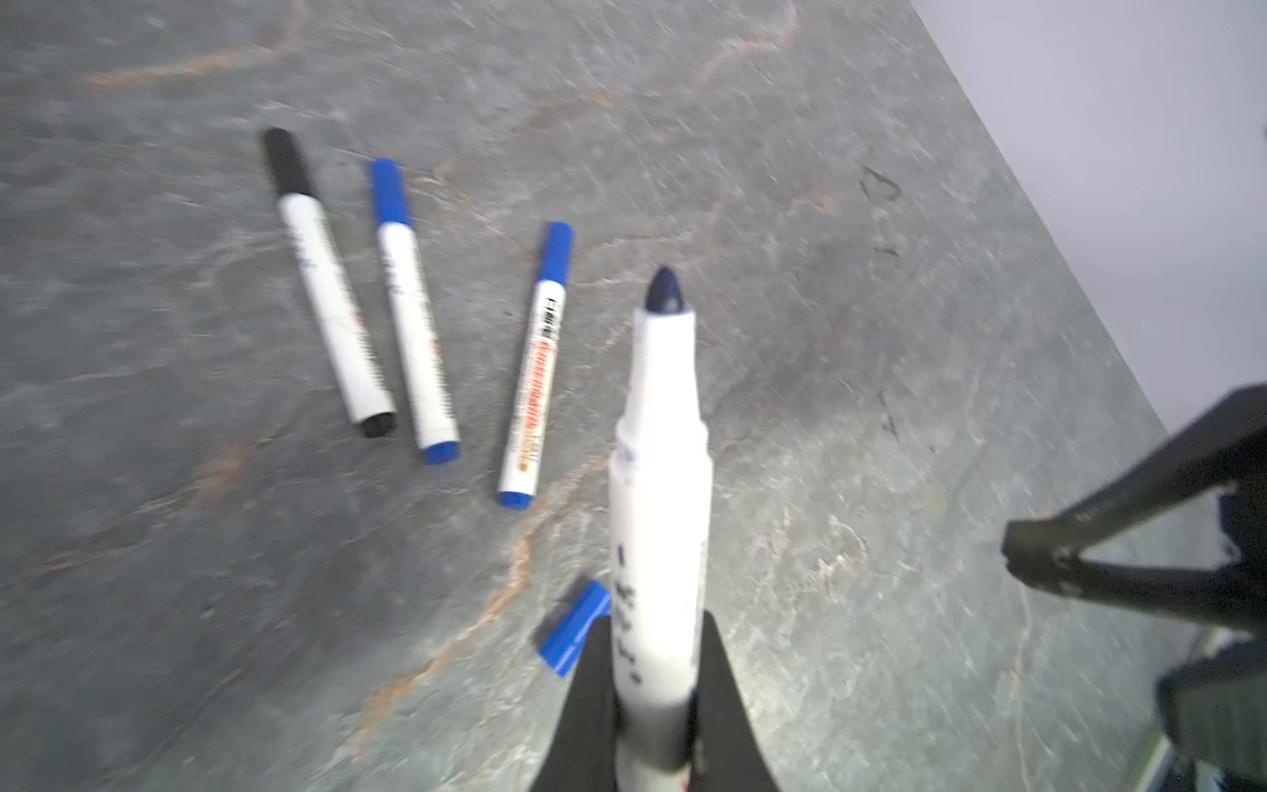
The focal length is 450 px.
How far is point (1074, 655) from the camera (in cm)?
29.4
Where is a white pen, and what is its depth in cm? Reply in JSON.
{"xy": [662, 466], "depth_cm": 5.5}
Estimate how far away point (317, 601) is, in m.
0.16
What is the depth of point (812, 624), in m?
0.23
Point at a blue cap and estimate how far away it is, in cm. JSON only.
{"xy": [385, 174], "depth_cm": 20.9}
